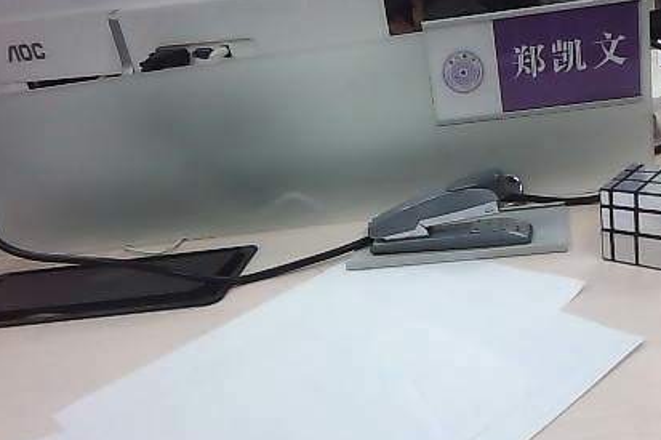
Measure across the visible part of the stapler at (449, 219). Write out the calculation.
Actual size ≈ 5.1 cm
Opposite edges: (446, 186), (452, 249)
Size in pixels = √((452 − 446)² + (249 − 186)²) = 63 px
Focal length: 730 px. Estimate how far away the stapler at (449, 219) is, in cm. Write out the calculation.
Depth = focal length × actual size ÷ size in pixels = 730 × 5.1 ÷ 63 = 59.1 cm
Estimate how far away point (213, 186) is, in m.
0.708
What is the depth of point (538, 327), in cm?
47.1
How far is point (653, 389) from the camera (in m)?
0.394
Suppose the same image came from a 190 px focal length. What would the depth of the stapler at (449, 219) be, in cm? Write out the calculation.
Depth = focal length × actual size ÷ size in pixels = 190 × 5.1 ÷ 63 = 15.4 cm
